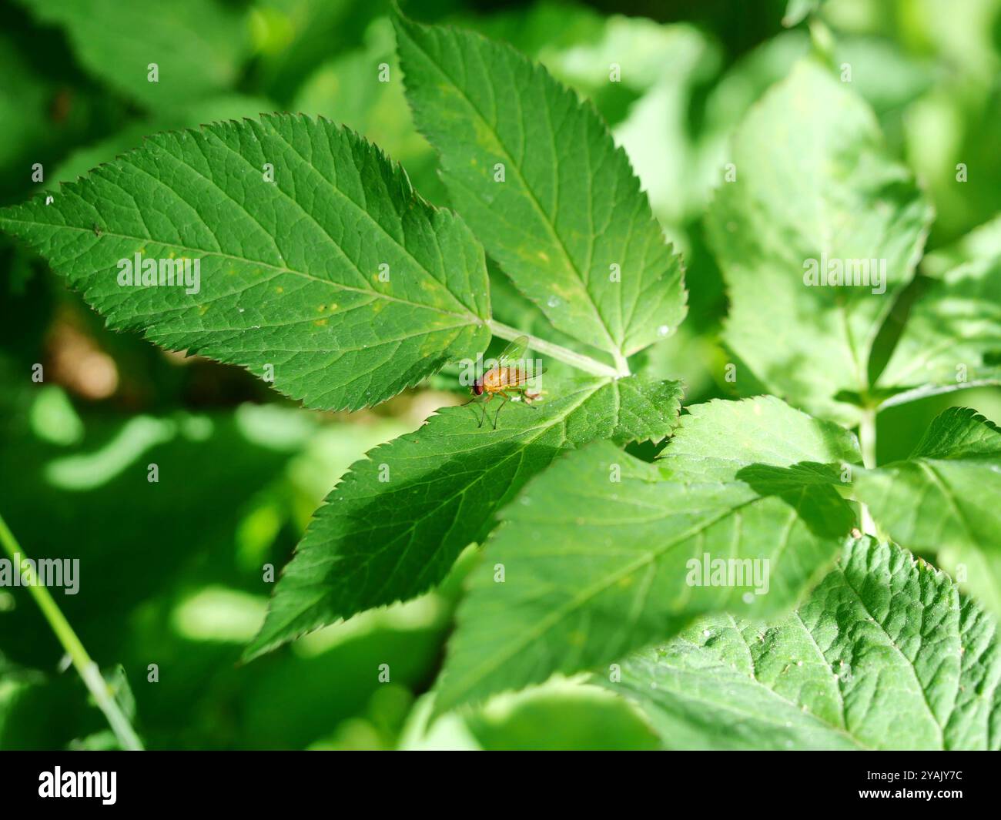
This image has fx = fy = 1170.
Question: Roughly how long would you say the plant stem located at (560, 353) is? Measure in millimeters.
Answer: About 20 mm

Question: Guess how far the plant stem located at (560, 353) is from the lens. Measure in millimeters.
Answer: About 158 mm

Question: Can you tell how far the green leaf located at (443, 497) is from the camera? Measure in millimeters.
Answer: About 141 mm

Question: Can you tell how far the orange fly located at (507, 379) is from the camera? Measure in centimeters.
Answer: About 15.5 cm

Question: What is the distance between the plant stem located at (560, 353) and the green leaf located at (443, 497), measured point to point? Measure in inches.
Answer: About 1.1 in

